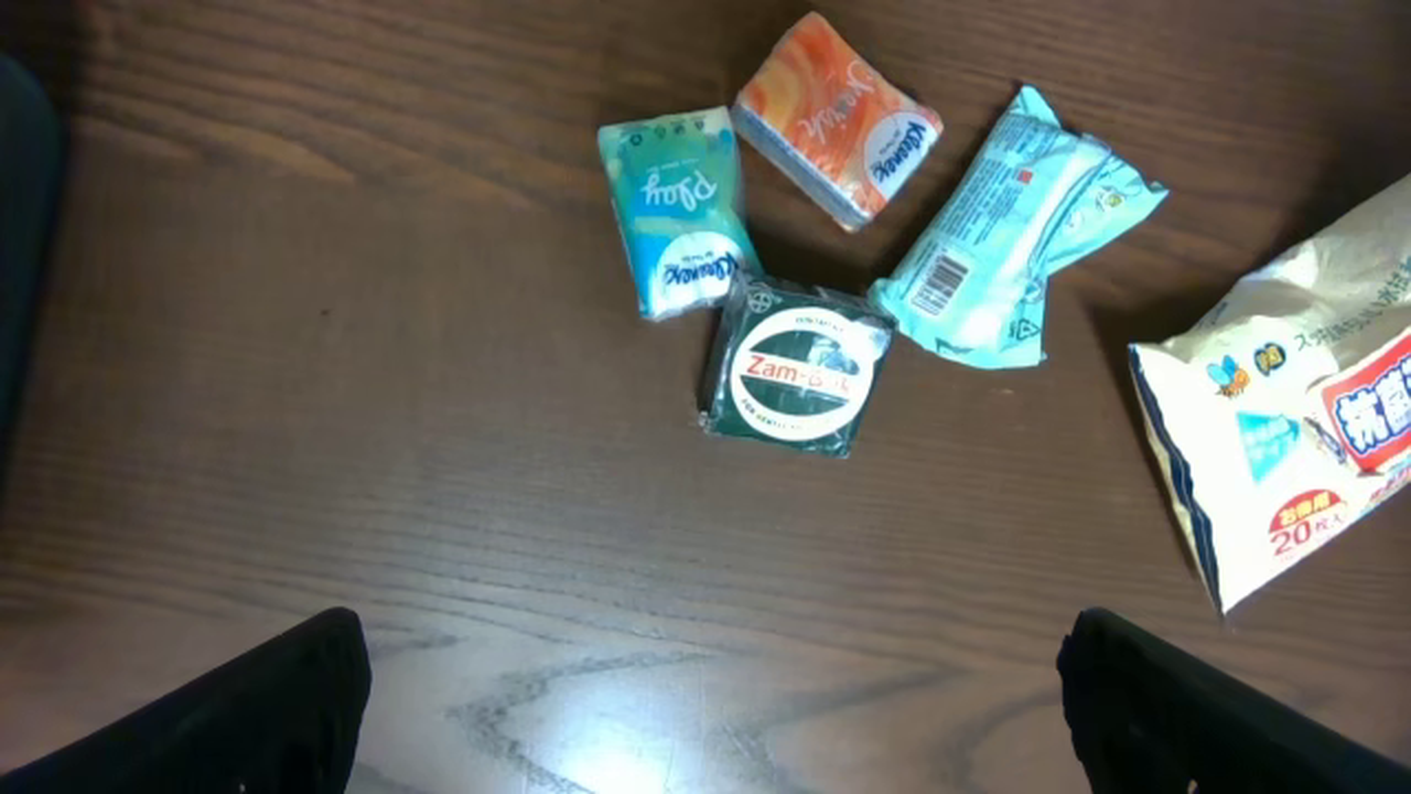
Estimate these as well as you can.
Splitting the photo down the middle, which half would be wrong to throw away if the teal packet seen at (1050, 197) is needed, right or left?
A: right B: left
A
A card covers exactly one half of the image, left or right. Which half must it be if the teal packet seen at (1050, 197) is showing?
A: left B: right
A
